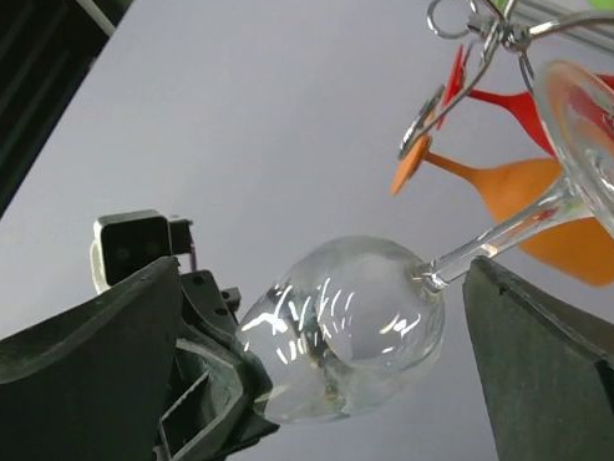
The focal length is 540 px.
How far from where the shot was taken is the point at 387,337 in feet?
0.642

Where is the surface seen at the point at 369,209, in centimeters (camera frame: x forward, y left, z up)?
(82.3, -9.6, 3.2)

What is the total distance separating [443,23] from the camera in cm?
85.3

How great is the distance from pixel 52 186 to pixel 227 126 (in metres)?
0.305

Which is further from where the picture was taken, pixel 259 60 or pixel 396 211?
pixel 259 60

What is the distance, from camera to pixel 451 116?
32.55 inches

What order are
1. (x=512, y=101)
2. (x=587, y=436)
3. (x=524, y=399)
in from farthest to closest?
(x=512, y=101) > (x=524, y=399) > (x=587, y=436)

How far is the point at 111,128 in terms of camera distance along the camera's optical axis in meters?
0.898

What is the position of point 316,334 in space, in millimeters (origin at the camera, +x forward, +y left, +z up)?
(204, -4, -39)

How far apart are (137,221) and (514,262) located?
1.988 feet

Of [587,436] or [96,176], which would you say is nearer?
[587,436]

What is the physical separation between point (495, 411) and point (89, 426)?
0.085m

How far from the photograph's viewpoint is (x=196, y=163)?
870 millimetres

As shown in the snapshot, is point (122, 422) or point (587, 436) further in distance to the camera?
point (122, 422)

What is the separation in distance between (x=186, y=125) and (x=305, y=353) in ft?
2.413

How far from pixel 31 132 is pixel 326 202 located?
6.636 feet

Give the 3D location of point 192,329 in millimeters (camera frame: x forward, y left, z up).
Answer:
(286, 59, -51)

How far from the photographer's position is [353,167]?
83.6 centimetres

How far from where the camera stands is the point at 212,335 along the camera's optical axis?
276 mm

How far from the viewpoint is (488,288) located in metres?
0.125

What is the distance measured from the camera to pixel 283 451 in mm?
787

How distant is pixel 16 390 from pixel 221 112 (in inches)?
33.05

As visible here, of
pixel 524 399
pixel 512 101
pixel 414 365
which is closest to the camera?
pixel 524 399
